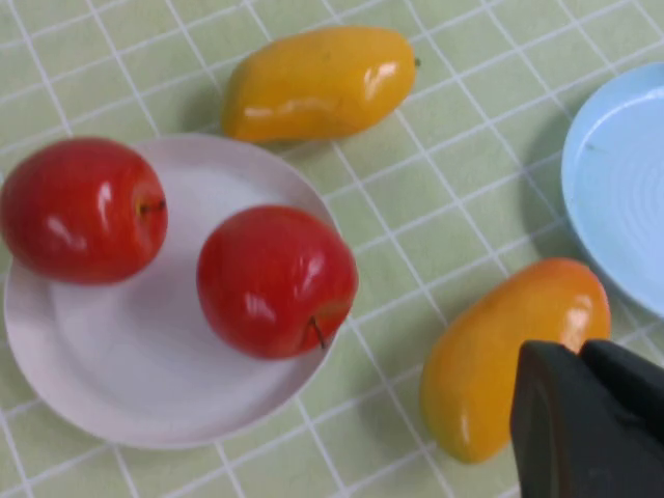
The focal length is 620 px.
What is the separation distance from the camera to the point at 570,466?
69 mm

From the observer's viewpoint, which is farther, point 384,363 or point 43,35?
point 43,35

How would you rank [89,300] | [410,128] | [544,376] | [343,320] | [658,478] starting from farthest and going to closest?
1. [410,128]
2. [89,300]
3. [343,320]
4. [544,376]
5. [658,478]

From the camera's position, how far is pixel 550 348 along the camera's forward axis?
0.354 ft

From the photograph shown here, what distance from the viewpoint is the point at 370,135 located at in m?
0.395

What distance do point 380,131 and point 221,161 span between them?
0.332 feet

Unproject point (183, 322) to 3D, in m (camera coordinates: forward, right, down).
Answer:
(0.354, -0.082, 0.037)

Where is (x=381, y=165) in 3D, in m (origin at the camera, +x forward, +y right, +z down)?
(0.388, 0.033, -0.057)

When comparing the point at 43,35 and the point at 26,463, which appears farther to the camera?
the point at 43,35

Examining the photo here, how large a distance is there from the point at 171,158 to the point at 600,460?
345 millimetres

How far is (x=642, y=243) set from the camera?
1.205 ft

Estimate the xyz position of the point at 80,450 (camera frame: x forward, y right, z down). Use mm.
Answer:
(330, -129, 101)

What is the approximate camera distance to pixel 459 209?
1.239 feet

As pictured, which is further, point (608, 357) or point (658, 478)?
point (608, 357)

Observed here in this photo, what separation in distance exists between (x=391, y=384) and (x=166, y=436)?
4.78 inches

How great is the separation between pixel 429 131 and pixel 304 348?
17.2 cm

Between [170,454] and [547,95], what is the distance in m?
0.313

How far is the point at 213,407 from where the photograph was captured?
1.104ft

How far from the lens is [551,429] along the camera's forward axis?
86 mm

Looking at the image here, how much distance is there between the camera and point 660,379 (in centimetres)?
9.4

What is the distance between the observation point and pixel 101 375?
0.343 m

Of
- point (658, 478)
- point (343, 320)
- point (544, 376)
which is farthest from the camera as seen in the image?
point (343, 320)

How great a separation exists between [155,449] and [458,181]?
0.232 m
